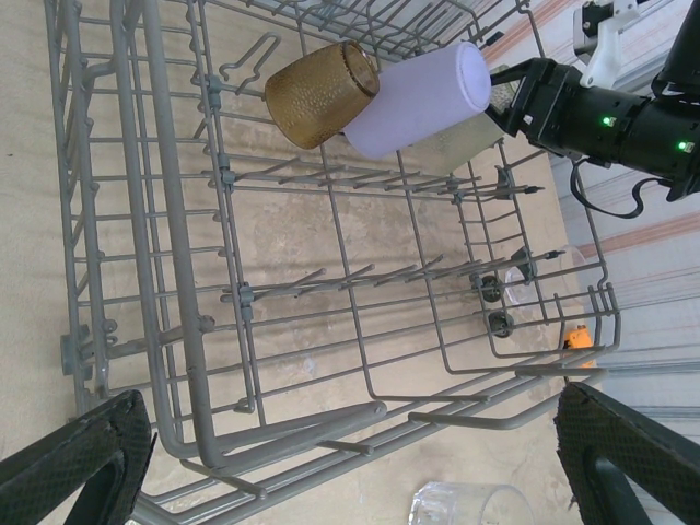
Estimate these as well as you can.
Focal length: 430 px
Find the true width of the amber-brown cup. 65 mm
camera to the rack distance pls 121 mm
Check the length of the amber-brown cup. 96 mm
